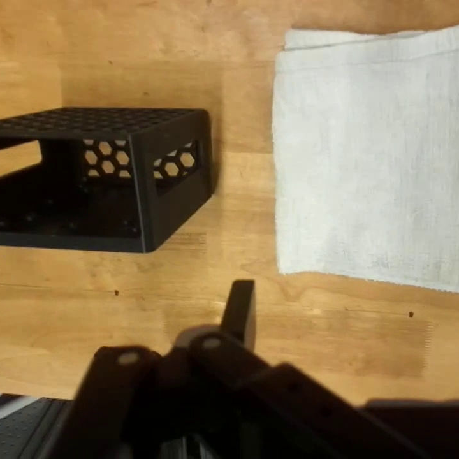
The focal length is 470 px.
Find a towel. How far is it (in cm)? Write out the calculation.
Position in the image: (381, 159)
Edge pixels: (387, 282), (415, 31)
Apparent size = √((415 − 387)² + (282 − 31)²) = 253 px
Physical size ≈ 21.3 cm
Depth = focal length × physical size / apparent size = 470 × 21.3 / 253 = 39.6 cm
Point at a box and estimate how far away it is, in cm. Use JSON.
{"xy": [75, 184], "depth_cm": 42.3}
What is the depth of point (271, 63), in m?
0.38
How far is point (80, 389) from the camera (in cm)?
9.6
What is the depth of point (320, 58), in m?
0.37
